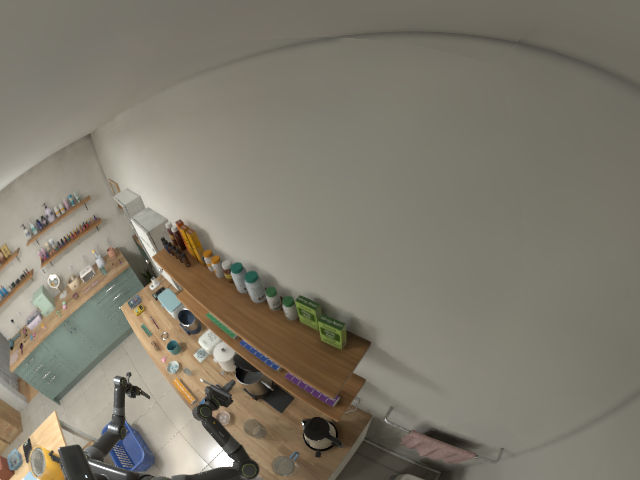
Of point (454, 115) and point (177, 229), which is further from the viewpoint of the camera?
point (177, 229)

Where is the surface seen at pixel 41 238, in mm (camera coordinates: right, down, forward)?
(-3246, -17, 1736)

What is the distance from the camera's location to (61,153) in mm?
1734

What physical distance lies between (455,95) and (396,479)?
6.324 ft

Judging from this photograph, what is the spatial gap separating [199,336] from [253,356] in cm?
86.7

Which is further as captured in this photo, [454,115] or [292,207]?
[292,207]

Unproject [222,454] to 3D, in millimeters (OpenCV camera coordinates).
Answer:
(-846, 1861, 1578)

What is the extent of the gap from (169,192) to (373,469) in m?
2.349

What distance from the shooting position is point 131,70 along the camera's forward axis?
0.187 metres

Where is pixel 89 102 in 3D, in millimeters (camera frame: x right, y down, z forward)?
(-356, -213, 243)

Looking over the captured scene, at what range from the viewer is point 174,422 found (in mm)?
1782

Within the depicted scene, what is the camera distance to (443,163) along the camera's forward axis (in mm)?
323

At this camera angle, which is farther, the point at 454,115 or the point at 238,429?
the point at 238,429

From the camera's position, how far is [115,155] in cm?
145.6

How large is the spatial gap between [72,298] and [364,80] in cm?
346.4

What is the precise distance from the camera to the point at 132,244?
9.456ft

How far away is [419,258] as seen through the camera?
0.440 meters

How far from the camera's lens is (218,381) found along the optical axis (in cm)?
133.6

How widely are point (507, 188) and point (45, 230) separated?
3.549m

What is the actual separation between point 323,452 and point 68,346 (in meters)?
3.082

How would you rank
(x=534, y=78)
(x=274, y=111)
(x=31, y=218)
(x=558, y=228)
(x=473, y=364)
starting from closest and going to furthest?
(x=534, y=78)
(x=558, y=228)
(x=274, y=111)
(x=473, y=364)
(x=31, y=218)

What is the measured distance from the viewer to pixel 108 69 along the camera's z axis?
139mm

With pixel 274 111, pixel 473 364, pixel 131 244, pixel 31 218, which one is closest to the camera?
pixel 274 111
